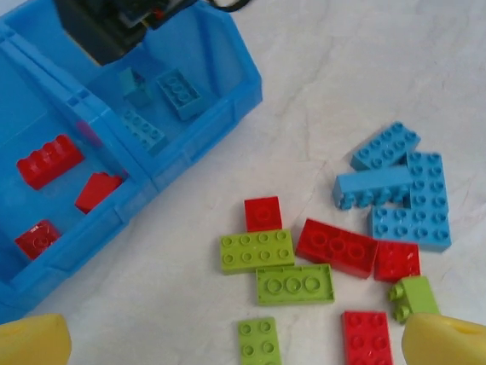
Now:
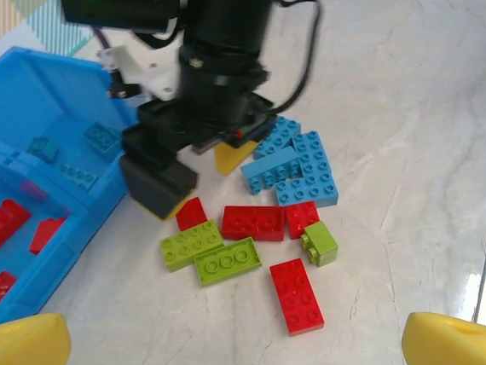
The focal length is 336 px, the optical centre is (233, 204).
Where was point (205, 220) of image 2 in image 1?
[279, 228]
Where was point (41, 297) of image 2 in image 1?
[77, 262]
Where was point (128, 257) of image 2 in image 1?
[179, 241]
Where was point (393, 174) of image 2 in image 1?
out of view
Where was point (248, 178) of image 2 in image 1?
[343, 192]
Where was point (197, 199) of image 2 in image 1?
[276, 198]
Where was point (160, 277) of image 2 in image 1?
[211, 277]
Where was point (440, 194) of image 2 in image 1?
out of view
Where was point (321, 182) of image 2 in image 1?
[433, 223]
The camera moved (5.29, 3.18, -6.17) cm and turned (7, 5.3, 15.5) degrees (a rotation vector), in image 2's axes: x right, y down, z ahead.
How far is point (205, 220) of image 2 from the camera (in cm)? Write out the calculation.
In image 1: (279, 228)
Lens distortion: small
With the camera's turn undone = (279, 228) rotated by (-7, -5.3, -15.5) degrees = (259, 260)
Disparity in x = 259 − 205 = 54 px
Pixels from centre = 259 − 233 = 26 px
Depth = (focal length × move right − pixels from centre × move ahead) ÷ disparity = (336 × 5.29 − 26 × (-6.17)) ÷ 54 = (1777.44 − (-160.42)) ÷ 54 = 1937.86 ÷ 54 = 35.9 cm
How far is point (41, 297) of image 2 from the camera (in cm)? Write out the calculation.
In image 1: (77, 262)
Lens distortion: small
With the camera's turn undone = (77, 262) rotated by (-7, -5.3, -15.5) degrees = (60, 357)
Disparity in y = 357 − 297 = 60 px
Pixels from centre = 357 − 204 = 153 px
Depth = (focal length × move down − pixels from centre × move ahead) ÷ disparity = (336 × 3.18 − 153 × (-6.17)) ÷ 60 = (1068.48 − (-944.01)) ÷ 60 = 2012.49 ÷ 60 = 33.5 cm
